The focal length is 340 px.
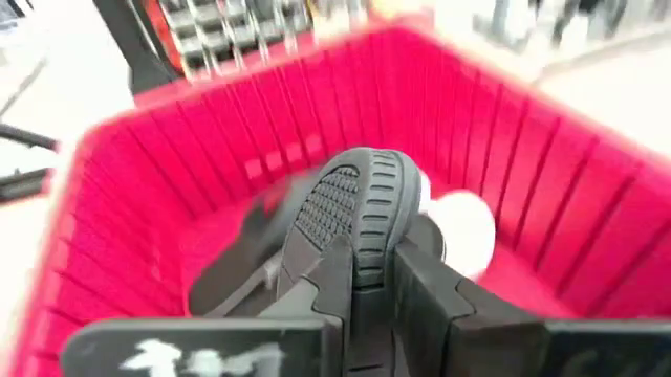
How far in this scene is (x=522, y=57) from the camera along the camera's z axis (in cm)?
241.8

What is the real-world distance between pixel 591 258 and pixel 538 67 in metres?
2.494

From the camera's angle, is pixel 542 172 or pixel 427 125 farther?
pixel 427 125

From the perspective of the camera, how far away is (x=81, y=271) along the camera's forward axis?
10.79 inches

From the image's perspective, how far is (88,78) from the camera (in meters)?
2.971

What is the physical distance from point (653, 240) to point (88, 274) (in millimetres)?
423

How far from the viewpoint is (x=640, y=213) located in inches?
8.74

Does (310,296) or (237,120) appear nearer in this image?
(310,296)

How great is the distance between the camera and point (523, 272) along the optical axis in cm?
37.0

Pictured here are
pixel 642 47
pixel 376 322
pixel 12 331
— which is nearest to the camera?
pixel 376 322

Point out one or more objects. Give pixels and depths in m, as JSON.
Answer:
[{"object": "black slide", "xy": [362, 199], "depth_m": 0.106}]

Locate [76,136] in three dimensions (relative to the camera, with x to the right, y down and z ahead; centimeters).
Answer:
(-28.9, -6.0, 37.0)

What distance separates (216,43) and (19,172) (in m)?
1.638

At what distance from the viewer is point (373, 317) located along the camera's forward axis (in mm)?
95

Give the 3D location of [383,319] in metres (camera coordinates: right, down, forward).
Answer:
(0.013, 0.037, 0.096)

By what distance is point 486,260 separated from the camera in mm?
369

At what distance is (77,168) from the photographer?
0.339 metres

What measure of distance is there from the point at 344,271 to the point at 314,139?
1.438 ft
